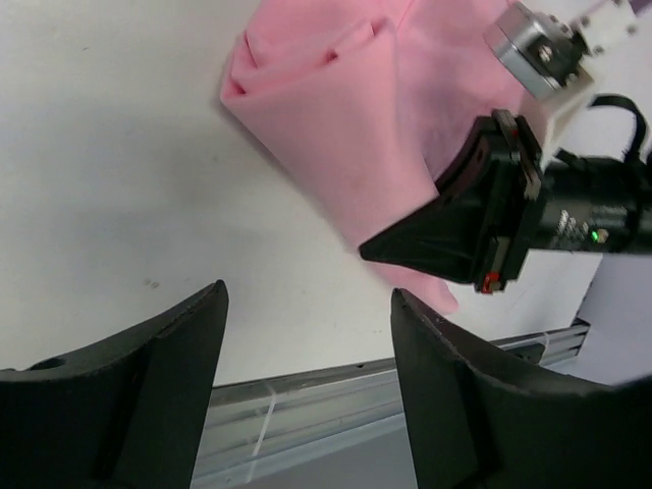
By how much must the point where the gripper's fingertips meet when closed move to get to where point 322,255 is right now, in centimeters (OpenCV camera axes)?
(0.4, -1.1, 15.9)

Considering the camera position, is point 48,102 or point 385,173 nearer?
point 48,102

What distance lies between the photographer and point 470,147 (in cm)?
24.2

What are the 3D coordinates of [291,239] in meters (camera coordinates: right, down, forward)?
(-0.023, -0.005, 0.286)

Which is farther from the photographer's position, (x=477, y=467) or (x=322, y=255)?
(x=322, y=255)

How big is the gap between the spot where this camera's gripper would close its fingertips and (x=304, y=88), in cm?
10.7

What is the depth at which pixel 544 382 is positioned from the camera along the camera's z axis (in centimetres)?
6.6

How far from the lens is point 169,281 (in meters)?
0.25

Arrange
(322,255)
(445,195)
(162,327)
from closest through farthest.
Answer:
(162,327), (445,195), (322,255)

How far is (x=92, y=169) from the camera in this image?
19.9cm

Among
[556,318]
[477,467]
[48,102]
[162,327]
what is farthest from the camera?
[556,318]

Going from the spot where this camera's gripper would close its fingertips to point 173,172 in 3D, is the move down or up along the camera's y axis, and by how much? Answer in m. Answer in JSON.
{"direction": "up", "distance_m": 0.059}

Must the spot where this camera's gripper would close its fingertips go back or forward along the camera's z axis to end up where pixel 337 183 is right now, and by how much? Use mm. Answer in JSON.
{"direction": "forward", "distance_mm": 99}

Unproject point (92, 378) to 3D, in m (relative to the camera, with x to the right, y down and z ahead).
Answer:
(-0.038, 0.022, 0.065)

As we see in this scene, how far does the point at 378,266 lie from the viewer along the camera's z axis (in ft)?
1.12

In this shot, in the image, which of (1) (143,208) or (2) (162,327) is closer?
(2) (162,327)

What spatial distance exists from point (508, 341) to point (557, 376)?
553 mm

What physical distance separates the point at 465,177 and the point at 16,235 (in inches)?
9.47

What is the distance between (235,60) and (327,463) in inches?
15.26

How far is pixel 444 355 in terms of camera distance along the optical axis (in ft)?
0.28

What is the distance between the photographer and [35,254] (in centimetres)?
19.9

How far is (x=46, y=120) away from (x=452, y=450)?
21.0 cm

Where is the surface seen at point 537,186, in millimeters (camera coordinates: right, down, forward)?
(110, -31, 205)

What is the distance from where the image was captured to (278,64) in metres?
0.20

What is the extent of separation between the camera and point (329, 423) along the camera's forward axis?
0.39m

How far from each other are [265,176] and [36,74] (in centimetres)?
12.5

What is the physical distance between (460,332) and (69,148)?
0.20m
